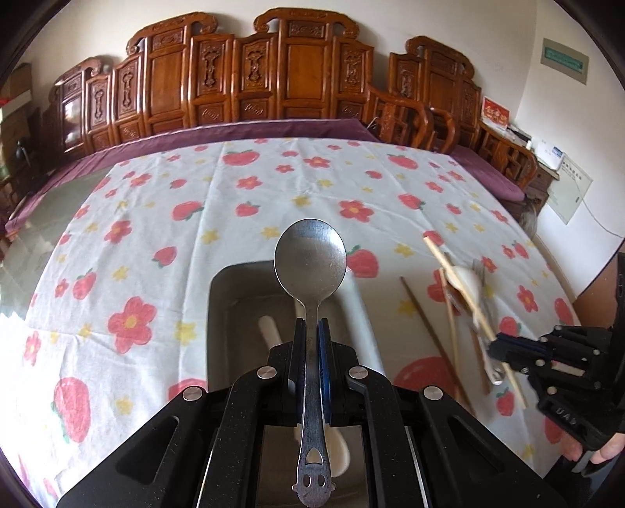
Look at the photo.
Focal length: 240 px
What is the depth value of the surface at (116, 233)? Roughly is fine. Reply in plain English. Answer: Roughly 29 centimeters from the viewpoint.
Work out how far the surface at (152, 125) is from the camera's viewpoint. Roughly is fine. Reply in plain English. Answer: Approximately 88 centimeters.
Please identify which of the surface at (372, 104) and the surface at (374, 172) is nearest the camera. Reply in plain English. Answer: The surface at (374, 172) is the nearer one.
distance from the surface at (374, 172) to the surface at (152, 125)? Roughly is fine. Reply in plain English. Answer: 117 centimeters
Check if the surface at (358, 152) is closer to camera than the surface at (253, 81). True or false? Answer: true
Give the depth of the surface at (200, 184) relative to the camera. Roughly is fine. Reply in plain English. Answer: 38 centimeters or so.
